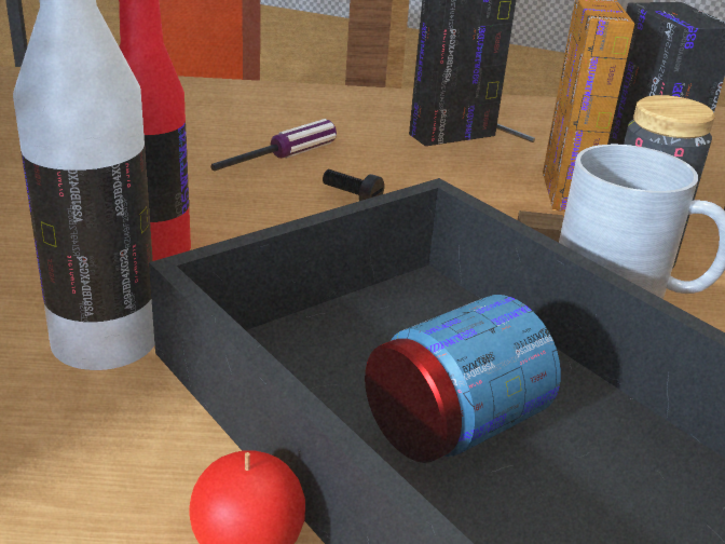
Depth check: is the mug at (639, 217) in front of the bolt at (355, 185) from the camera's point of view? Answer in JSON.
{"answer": true}
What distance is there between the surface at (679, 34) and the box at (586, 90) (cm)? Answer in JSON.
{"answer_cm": 9}
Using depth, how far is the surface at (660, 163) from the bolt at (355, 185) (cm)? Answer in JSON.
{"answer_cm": 28}
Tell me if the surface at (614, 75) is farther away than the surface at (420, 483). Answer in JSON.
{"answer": true}
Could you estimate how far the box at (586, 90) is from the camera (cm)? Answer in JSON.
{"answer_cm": 78}
